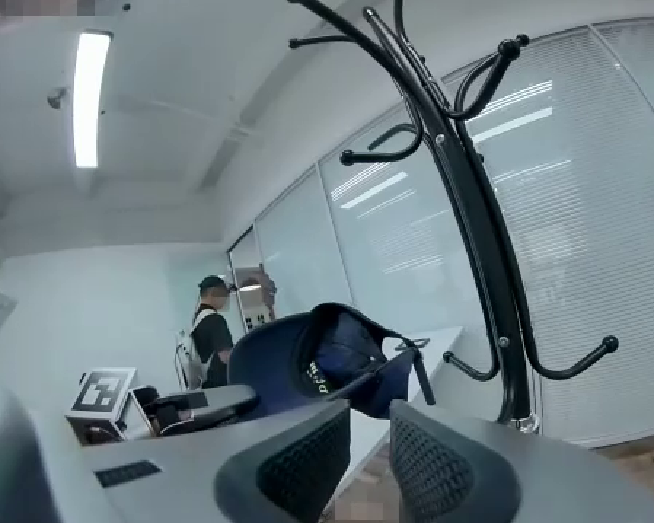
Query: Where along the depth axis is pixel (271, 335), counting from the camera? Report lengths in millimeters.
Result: 265 millimeters.
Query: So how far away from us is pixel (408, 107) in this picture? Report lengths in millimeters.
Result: 252 millimeters.
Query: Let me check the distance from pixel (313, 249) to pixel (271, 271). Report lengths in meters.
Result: 0.673 meters.
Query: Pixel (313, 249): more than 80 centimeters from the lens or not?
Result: Yes.
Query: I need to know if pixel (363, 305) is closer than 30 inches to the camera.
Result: No.
